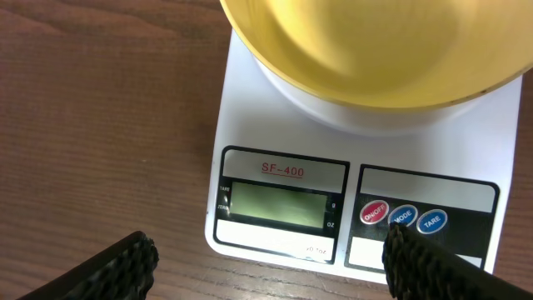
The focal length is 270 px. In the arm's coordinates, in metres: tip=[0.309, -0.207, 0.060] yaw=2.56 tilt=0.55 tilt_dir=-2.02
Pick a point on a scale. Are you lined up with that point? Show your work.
Scale: at (251, 125)
Spot straight below the gripper: (274, 221)
Offset right in the image ≈ -0.012 m
Offset up in the image ≈ 0.052 m
Image right, in the arm's axes = (cos(yaw), sin(yaw)) = (cos(2.56), sin(2.56)) = (-0.836, 0.549)
Image up, in the arm's axes = (-sin(yaw), cos(yaw)) = (-0.549, -0.836)
Move = offset right × image right + offset up × image up = -0.012 × (-0.836, 0.549) + 0.052 × (-0.549, -0.836) = (-0.019, -0.050) m
New position = tip + move = (0.309, -0.207) + (-0.019, -0.050) = (0.290, -0.257) m
Distance to move = √((-0.019)² + (-0.050)²) = 0.053 m
Lined up (within 0.02 m)? 0.053 ≥ 0.02, so no
